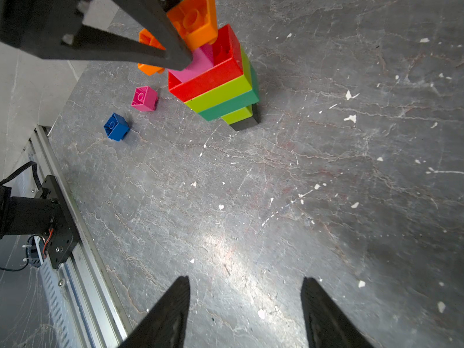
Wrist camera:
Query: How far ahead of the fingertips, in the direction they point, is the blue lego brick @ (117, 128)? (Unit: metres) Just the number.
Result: 0.269
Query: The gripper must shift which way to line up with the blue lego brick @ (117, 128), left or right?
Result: left
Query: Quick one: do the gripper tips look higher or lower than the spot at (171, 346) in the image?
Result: higher
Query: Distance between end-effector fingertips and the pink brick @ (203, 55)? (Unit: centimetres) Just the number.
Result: 14.4
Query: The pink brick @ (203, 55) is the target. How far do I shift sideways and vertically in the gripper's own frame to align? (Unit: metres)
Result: left: 0.035; up: 0.096
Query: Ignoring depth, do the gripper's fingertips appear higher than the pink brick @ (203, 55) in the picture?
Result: no
